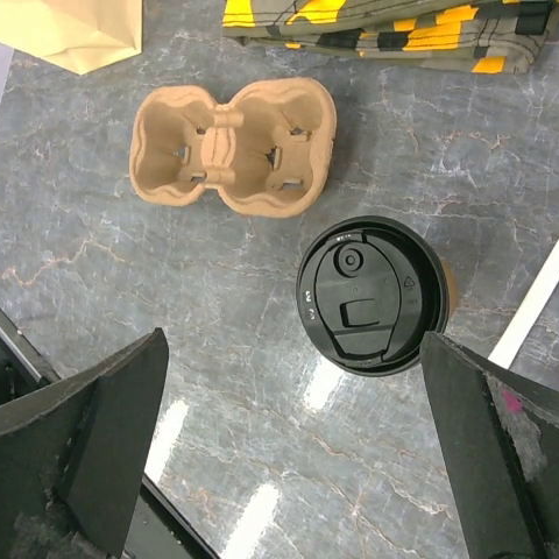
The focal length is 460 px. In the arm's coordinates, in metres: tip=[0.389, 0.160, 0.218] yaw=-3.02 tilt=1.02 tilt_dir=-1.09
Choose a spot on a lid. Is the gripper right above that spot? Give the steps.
Lid: at (373, 291)
Where the gripper would land: (390, 329)
Error right in the image ~ -0.009 m
Error up in the image ~ 0.019 m
Image right, in the arm's axes = (cos(yaw), sin(yaw)) = (cos(-3.02), sin(-3.02)) = (-0.993, -0.121)
Image up, in the arm's axes = (-sin(yaw), cos(yaw)) = (0.121, -0.993)
Move = error right * image right + error up * image up = -0.009 * (-0.993, -0.121) + 0.019 * (0.121, -0.993) = (0.011, -0.018) m
Goal = tip + move = (0.389, 0.160) + (0.011, -0.018) = (0.400, 0.142) m
Distance to move = sqrt(0.011**2 + (-0.018)**2) = 0.021 m
Lined up (within 0.02 m)? 0.021 >= 0.02, so no
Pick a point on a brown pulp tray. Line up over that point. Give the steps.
Brown pulp tray: at (259, 148)
Where the gripper would land: (390, 329)
Error right in the image ~ -0.140 m
Error up in the image ~ 0.145 m
Image right, in the arm's axes = (cos(yaw), sin(yaw)) = (cos(-3.02), sin(-3.02)) = (-0.993, -0.121)
Image up, in the arm's axes = (-sin(yaw), cos(yaw)) = (0.121, -0.993)
Move = error right * image right + error up * image up = -0.140 * (-0.993, -0.121) + 0.145 * (0.121, -0.993) = (0.157, -0.127) m
Goal = tip + move = (0.389, 0.160) + (0.157, -0.127) = (0.546, 0.033) m
Distance to move = sqrt(0.157**2 + (-0.127)**2) = 0.202 m
Lined up to begin with (within 0.02 m)? 0.202 >= 0.02, so no
